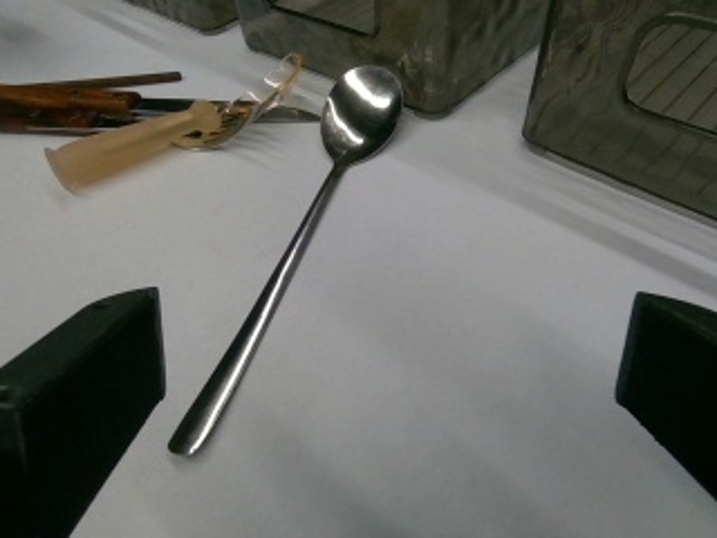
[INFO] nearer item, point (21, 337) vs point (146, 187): point (21, 337)
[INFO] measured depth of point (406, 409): 5.5 in
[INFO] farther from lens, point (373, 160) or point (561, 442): point (373, 160)
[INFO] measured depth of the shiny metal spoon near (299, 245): 7.3 in
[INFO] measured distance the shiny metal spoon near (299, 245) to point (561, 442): 4.3 in
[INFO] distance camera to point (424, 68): 8.4 in
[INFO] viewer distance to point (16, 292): 7.3 in
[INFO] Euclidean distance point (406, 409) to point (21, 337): 5.5 in
